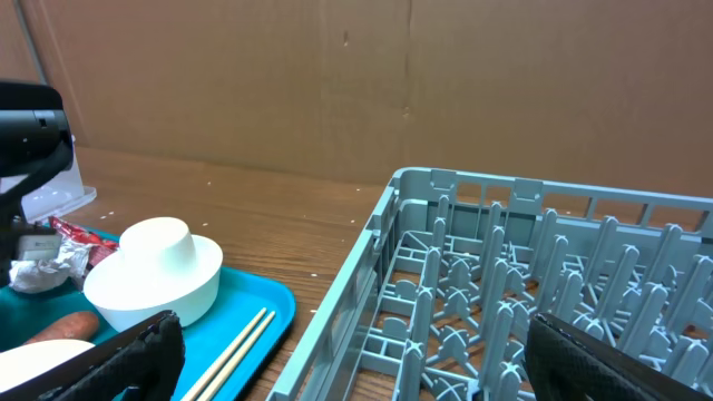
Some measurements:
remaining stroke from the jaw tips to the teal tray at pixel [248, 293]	23.6 centimeters
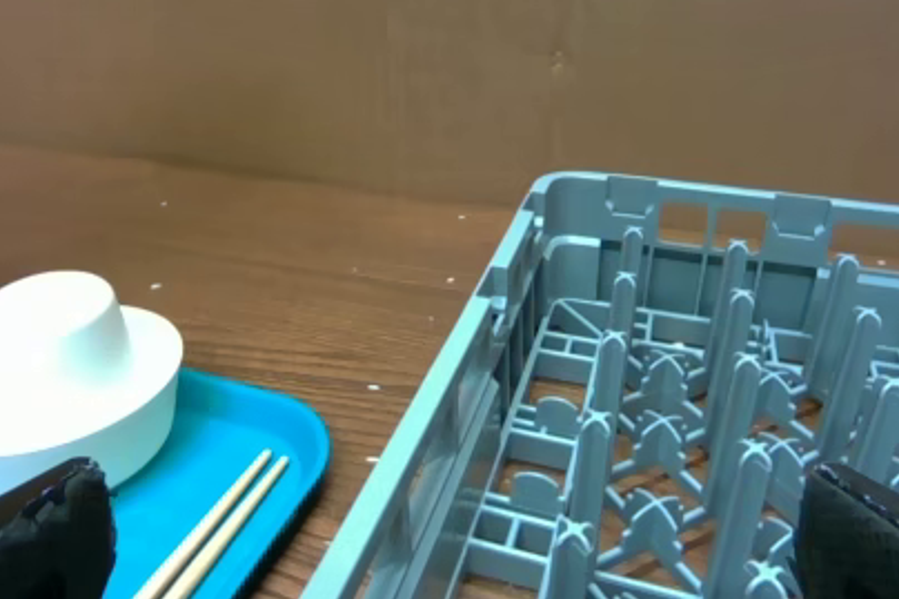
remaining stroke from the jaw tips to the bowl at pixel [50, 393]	18.8 centimeters
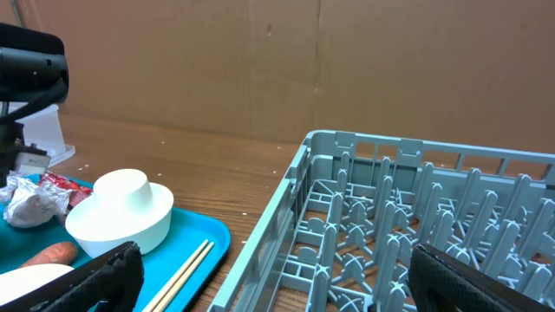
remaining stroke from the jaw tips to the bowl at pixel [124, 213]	19.0 centimeters
